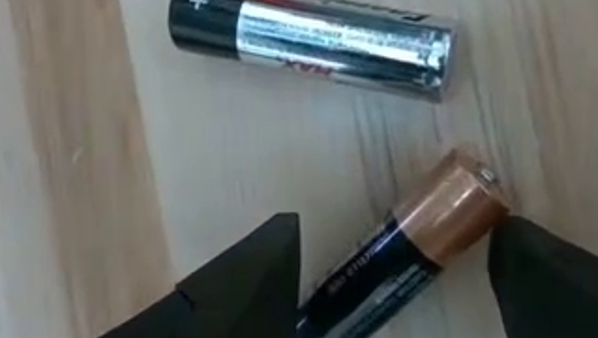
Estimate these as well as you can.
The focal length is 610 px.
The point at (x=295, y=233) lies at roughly 3.8 inches from the camera.
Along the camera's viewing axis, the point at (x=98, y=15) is 4.5 inches out.
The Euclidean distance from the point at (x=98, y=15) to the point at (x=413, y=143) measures 2.5 inches.
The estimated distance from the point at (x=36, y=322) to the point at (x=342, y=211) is 2.7 inches.
